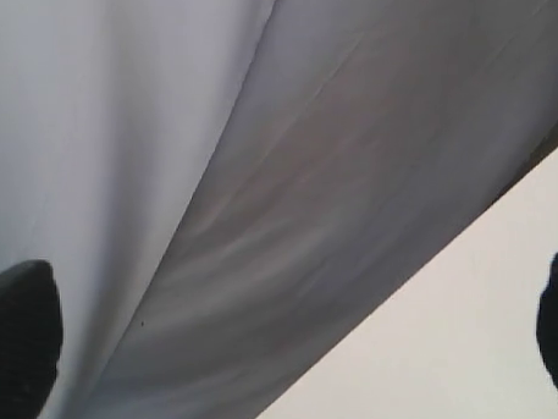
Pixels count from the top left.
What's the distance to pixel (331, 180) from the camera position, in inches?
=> 38.7 in.
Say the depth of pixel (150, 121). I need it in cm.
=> 78.2 cm.
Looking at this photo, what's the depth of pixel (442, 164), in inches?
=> 41.6 in.
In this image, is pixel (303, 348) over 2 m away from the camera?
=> No.
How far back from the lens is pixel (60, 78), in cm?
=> 70.4 cm.
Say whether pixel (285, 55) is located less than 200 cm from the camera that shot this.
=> Yes.
